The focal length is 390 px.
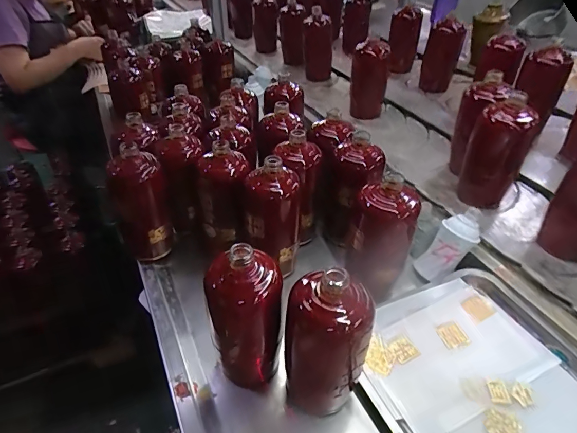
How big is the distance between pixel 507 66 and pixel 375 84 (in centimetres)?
27.6

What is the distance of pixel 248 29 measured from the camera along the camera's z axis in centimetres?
178.1

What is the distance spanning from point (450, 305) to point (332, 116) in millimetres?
341

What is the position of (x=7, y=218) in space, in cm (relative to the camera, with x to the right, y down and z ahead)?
(-79.4, 0.7, 105.0)

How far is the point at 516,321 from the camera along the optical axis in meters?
0.548

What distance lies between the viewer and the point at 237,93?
77.1 cm

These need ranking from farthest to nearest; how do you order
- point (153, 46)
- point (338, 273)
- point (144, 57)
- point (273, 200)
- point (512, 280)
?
point (153, 46) > point (144, 57) > point (512, 280) > point (273, 200) > point (338, 273)

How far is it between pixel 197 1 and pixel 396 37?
1578mm

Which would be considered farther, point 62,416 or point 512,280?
point 62,416

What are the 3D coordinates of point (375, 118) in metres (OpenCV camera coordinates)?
(0.216, -0.246, 1.009)

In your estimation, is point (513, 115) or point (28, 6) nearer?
point (513, 115)

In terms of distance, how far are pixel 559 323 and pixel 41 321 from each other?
1.141 meters

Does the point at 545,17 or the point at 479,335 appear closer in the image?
the point at 479,335

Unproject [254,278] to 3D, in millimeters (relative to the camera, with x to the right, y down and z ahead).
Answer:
(-35, 62, 391)

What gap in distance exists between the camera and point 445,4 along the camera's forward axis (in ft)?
4.588

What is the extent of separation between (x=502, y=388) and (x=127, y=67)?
0.911 meters

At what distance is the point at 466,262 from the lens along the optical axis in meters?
0.607

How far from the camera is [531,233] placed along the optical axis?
2.206 ft

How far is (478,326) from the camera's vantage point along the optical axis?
54.2 cm

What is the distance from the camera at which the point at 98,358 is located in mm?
1149

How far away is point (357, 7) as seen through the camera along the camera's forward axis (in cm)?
136.5

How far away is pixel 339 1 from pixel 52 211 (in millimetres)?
1221

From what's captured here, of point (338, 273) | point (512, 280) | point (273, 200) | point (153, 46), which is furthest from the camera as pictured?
point (153, 46)
